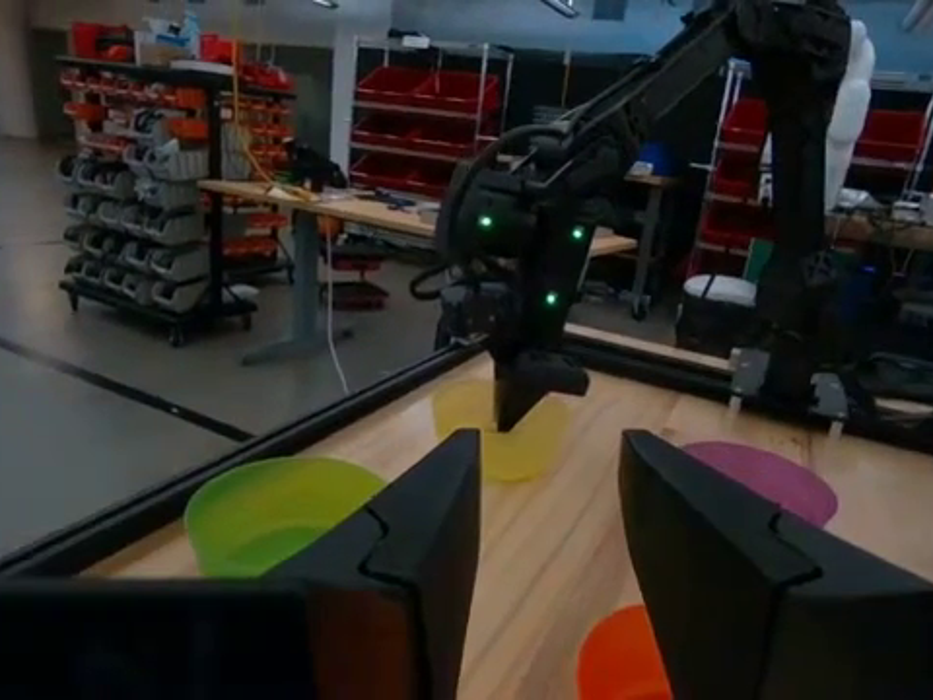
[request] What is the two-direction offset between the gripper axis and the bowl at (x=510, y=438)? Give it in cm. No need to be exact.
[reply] left by 1 centimetre / down by 19 centimetres
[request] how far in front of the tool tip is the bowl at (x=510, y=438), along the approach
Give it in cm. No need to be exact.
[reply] ~37 centimetres
